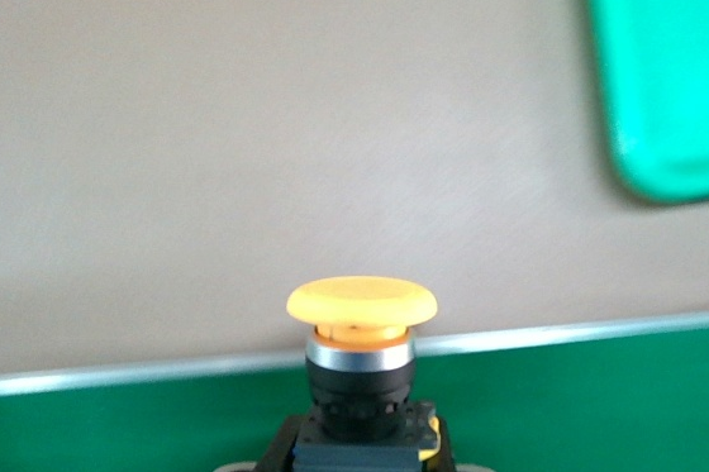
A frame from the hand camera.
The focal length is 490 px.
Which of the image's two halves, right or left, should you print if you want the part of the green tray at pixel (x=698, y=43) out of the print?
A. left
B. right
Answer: A. left
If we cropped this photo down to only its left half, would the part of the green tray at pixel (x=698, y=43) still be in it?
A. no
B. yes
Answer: A. no
